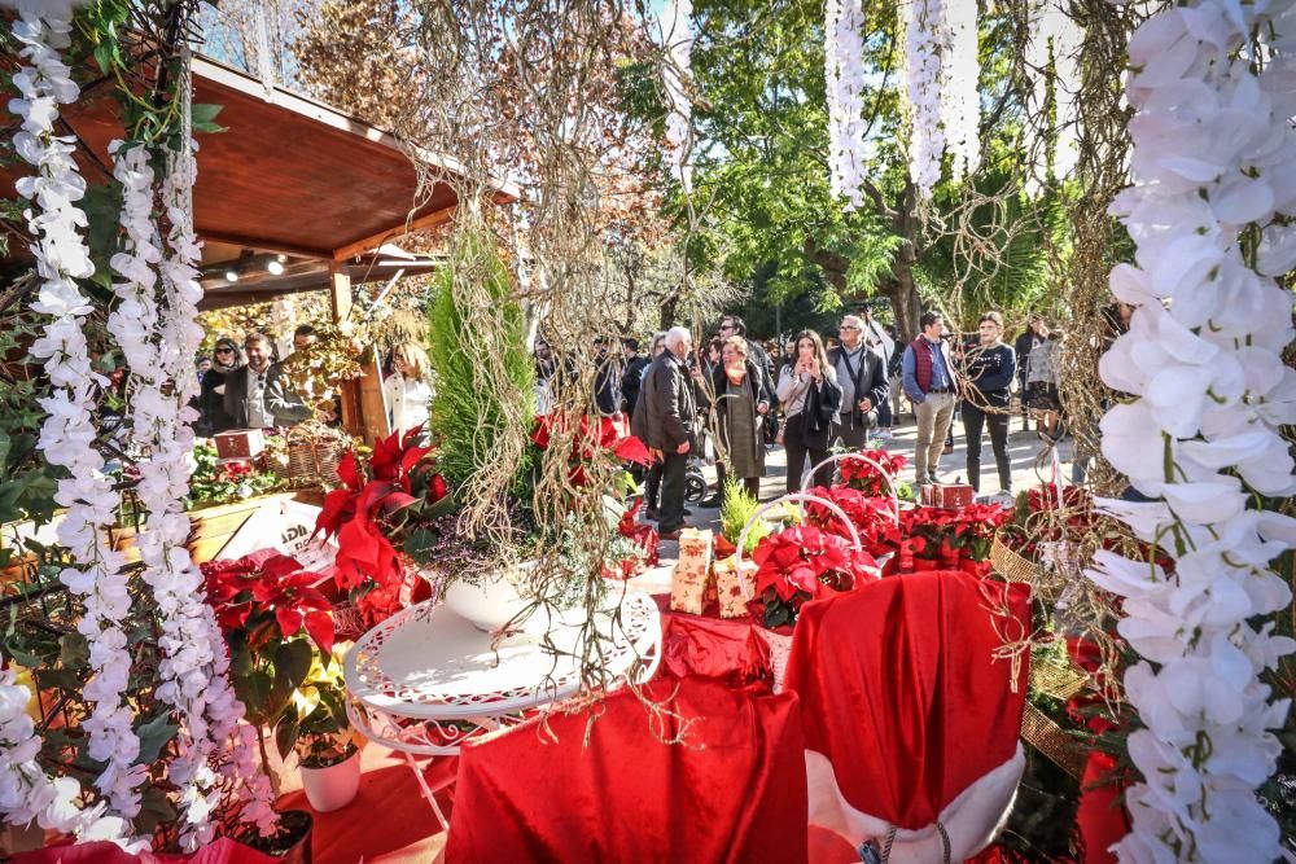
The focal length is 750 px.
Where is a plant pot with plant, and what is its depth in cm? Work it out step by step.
Position in the image: (272, 658)
Endpoints: (262, 552), (290, 860)
Apparent size = √((290 - 262)² + (860 - 552)²) = 309 px
Physical size ≈ 62.9 cm
Depth = focal length × physical size / apparent size = 750 × 62.9 / 309 = 152.7 cm
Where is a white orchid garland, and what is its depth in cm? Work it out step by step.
Position in the image: (165, 483)
Endpoints: (139, 147), (211, 836)
Apparent size = √((211 - 139)² + (836 - 147)²) = 693 px
Physical size ≈ 110.3 cm
Depth = focal length × physical size / apparent size = 750 × 110.3 / 693 = 119.4 cm
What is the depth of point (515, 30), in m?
0.92
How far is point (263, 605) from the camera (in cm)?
150.2
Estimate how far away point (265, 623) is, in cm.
150.1
